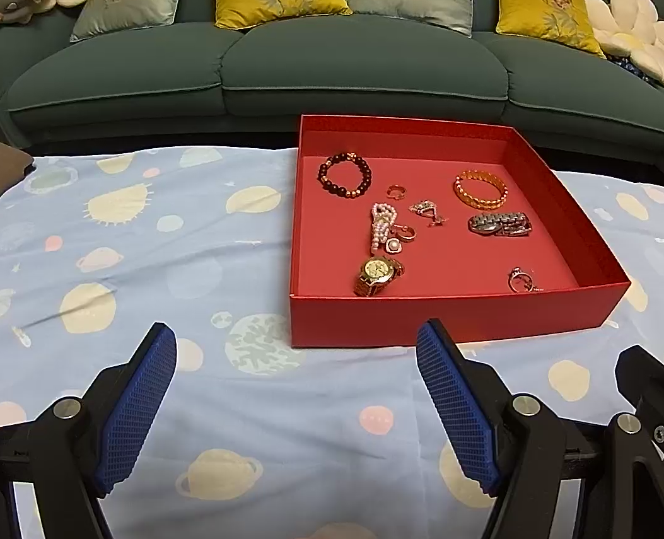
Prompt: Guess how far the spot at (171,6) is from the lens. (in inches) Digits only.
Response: 37.9

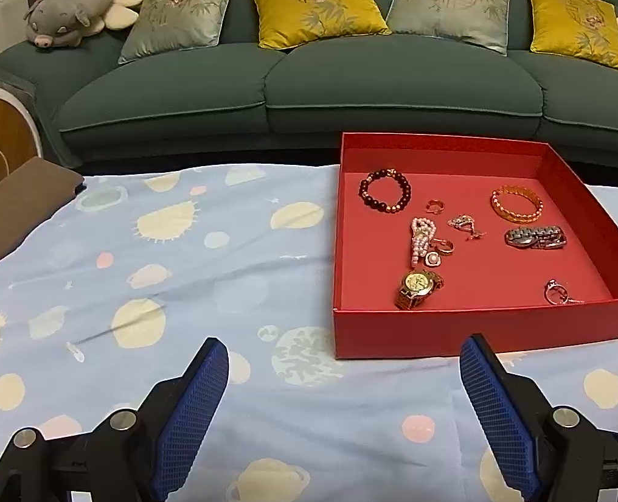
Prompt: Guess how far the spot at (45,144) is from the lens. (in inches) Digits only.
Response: 39.3

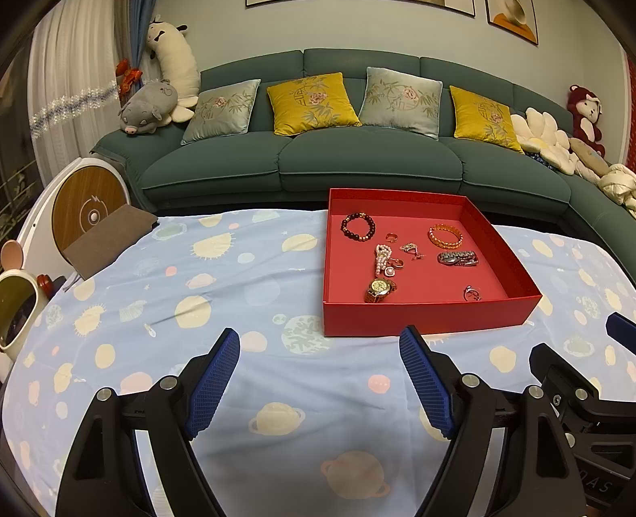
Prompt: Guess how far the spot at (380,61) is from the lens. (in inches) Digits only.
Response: 43.2

